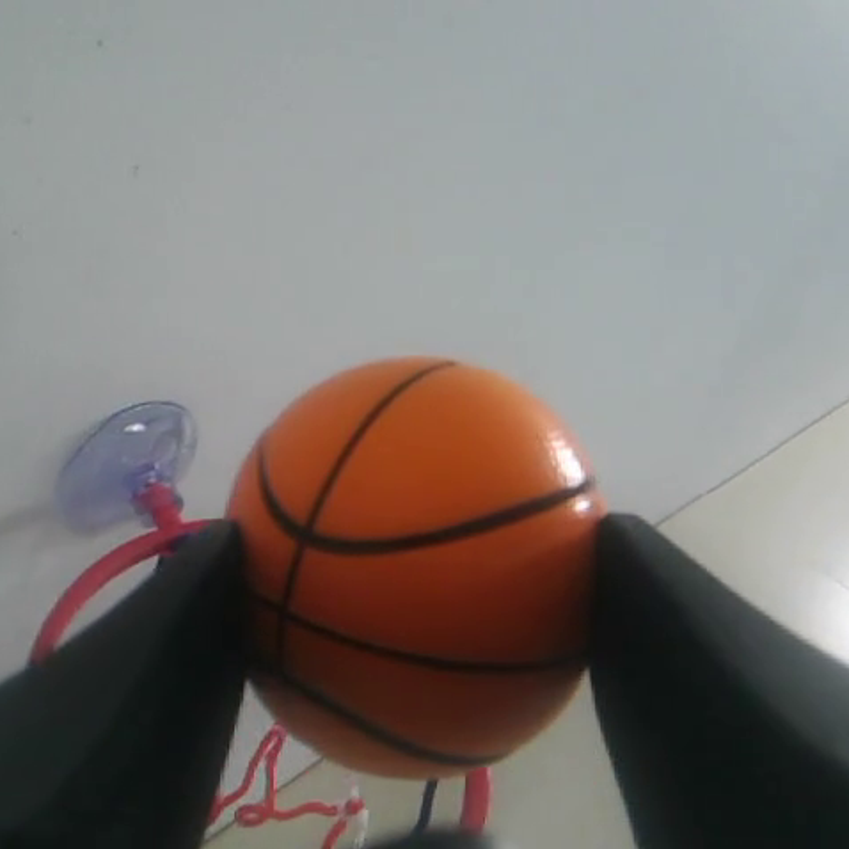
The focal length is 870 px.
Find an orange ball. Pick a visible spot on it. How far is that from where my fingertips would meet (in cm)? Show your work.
Where the fingertips would meet: pixel (431, 619), depth ≈ 12.0 cm
Orange ball: pixel (416, 507), depth ≈ 10.8 cm
Ahead = object depth − fingertip depth = 10.8 − 12.0 = -1.2 cm
Right of the fingertips ≈ -0.2 cm
Down from the fingertips ≈ -1.7 cm
Total distance = √(ahead² + right² + down²) = √((-1.2)² + (-0.2)² + (-1.7)²) = 2.1 cm
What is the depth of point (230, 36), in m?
0.178
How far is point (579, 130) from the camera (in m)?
0.290
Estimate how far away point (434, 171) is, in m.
0.247
